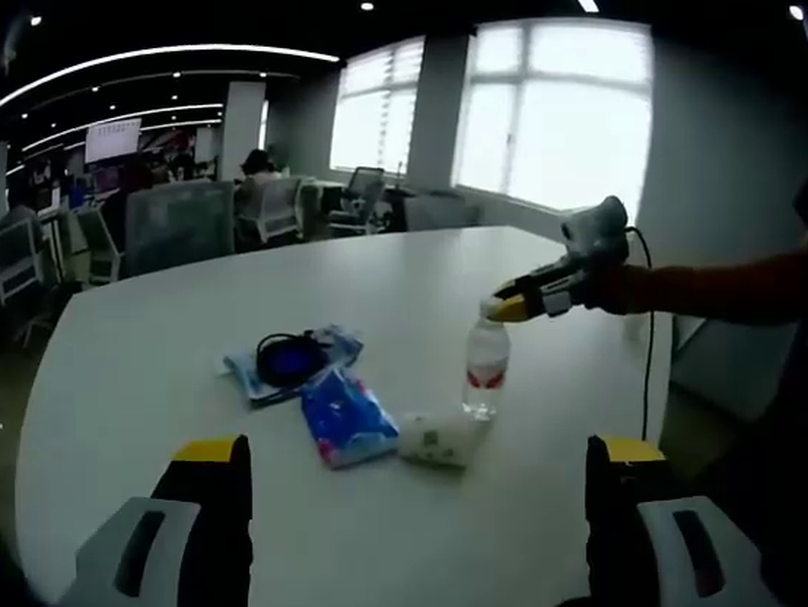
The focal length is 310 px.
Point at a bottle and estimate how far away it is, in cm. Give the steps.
Location: (487, 340)
Opposite edges: (467, 358), (508, 361)
Size in pixels = √((508 − 467)² + (361 − 358)²) = 41 px
Real size ≈ 5.1 cm
Depth = focal length × real size ÷ size in pixels = 310 × 5.1 ÷ 41 = 38.6 cm
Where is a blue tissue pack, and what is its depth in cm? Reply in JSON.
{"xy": [352, 428], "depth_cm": 34.4}
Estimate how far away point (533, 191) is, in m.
2.23
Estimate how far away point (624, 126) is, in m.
1.56
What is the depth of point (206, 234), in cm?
88.2
